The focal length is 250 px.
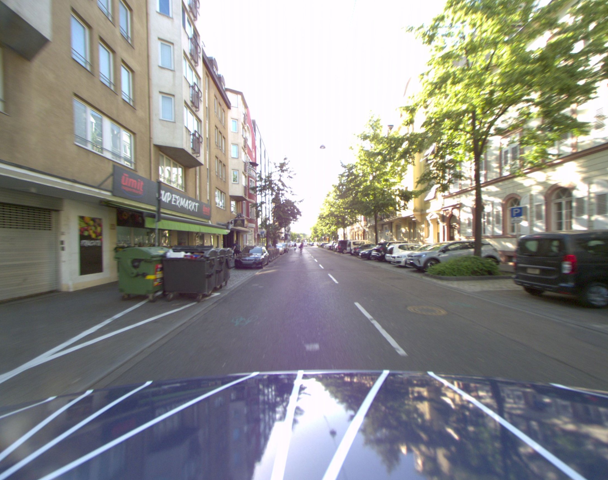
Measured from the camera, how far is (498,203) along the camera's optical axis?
625 inches

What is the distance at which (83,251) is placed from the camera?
27.7 feet

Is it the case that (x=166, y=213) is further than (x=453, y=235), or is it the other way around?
(x=453, y=235)

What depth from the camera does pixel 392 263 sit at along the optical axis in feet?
52.7

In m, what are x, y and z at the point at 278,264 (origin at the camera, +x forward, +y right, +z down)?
(20.51, -2.09, 2.01)

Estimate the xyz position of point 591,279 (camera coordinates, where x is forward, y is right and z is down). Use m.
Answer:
(5.68, 6.38, 0.88)

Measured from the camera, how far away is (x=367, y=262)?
2101 centimetres

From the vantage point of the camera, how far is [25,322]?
524 cm

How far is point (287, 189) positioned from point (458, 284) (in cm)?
2640

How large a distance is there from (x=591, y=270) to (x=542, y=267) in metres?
0.79

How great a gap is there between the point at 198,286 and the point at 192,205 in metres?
8.90

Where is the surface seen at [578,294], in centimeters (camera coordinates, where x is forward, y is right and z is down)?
(566, 609, 121)

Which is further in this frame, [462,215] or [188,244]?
[462,215]

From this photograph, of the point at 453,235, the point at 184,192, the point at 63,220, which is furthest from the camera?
the point at 453,235

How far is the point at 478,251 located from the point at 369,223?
3204cm

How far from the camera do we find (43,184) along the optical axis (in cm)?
605

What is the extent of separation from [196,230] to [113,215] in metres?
3.32

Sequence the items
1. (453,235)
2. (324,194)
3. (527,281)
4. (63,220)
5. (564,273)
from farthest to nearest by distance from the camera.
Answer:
(324,194) → (453,235) → (63,220) → (527,281) → (564,273)

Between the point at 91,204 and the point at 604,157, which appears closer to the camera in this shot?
the point at 91,204

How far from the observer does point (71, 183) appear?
26.5 ft

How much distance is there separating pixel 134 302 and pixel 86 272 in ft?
10.1

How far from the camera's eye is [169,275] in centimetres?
666

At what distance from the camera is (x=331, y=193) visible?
42735 millimetres
